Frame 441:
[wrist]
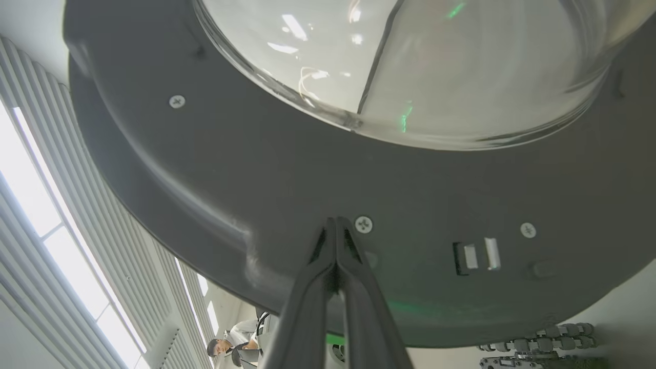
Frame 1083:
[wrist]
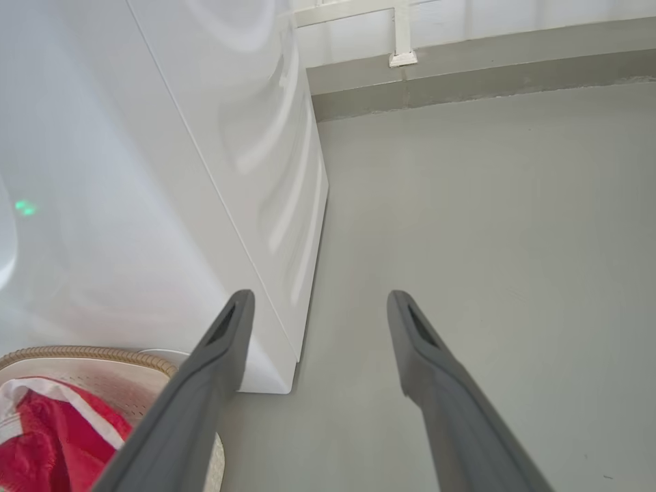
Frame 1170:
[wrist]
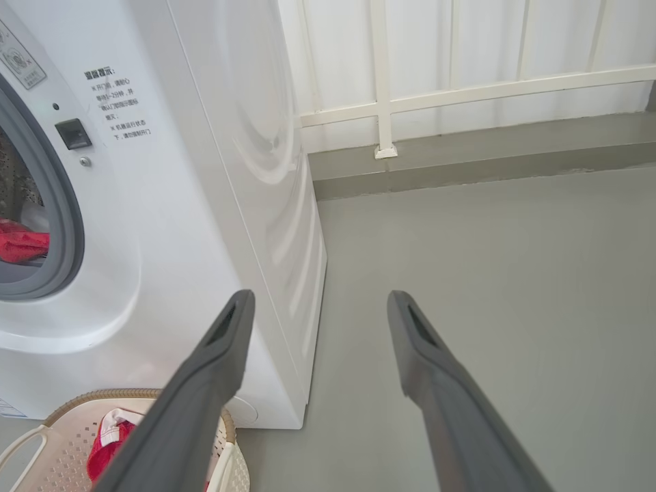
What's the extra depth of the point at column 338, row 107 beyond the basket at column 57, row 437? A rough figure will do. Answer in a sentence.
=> It's 78 cm deeper.
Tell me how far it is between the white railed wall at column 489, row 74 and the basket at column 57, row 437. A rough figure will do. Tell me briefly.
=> ~139 cm
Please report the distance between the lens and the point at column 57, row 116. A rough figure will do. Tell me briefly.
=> Roughly 26 cm from the viewpoint.
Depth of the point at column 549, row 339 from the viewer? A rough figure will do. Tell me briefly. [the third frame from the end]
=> 40 cm.
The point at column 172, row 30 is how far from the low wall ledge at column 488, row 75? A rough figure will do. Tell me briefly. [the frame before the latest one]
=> About 89 cm.
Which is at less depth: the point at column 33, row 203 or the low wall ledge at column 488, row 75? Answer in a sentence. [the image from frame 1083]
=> The point at column 33, row 203 is nearer the lens.
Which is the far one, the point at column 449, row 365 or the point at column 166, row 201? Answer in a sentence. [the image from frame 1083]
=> That's the point at column 166, row 201.
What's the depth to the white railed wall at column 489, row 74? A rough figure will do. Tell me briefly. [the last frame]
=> Estimated at 112 cm.
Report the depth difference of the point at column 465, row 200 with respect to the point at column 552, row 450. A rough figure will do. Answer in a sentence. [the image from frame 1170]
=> It's 58 cm deeper.
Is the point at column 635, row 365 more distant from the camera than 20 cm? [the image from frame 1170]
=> Yes.
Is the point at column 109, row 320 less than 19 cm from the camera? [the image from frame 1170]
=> No.
